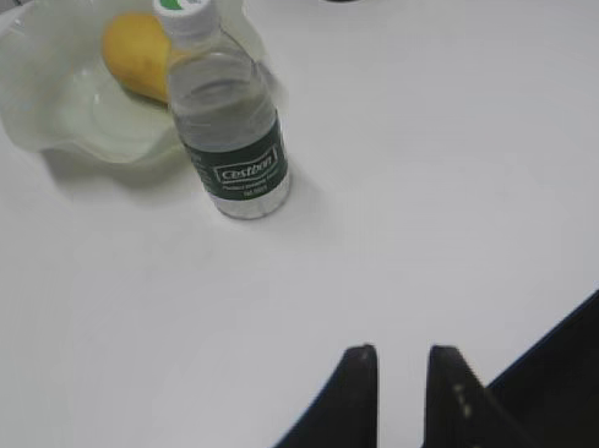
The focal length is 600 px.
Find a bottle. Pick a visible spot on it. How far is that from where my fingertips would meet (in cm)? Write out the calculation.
Where the fingertips would meet: at (398, 387), depth ≈ 12.0 cm
Bottle: at (224, 115), depth ≈ 36.1 cm
Ahead = object depth − fingertip depth = 36.1 − 12.0 = 24.1 cm
Right of the fingertips ≈ -10.0 cm
Down from the fingertips ≈ -10.0 cm
Distance = √(ahead² + right² + down²) = √(24.1² + (-10.0)² + (-10.0)²) = 27.9 cm
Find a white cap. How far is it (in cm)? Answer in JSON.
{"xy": [184, 6], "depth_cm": 31.2}
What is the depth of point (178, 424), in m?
0.361
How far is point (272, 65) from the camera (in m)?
0.534
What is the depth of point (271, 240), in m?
0.433
